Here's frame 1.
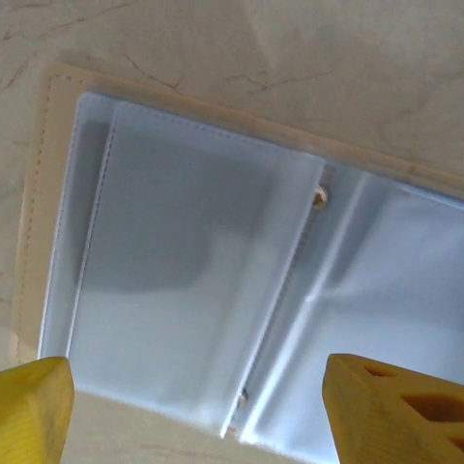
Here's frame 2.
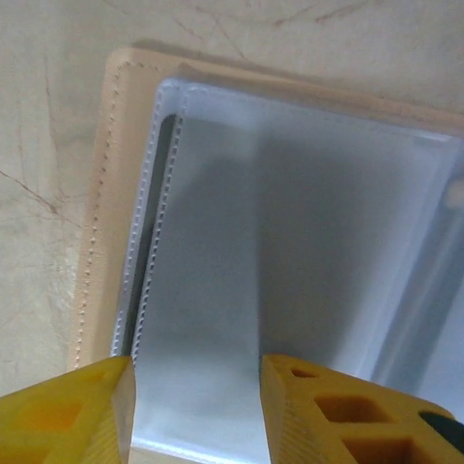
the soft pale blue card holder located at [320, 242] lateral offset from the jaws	1.2 inches to the right
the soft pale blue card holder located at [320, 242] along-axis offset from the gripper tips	0.5 inches
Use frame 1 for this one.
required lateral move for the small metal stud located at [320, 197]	right
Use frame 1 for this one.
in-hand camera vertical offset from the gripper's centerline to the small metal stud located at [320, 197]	1.5 inches up
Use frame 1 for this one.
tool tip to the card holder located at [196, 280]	1.1 inches
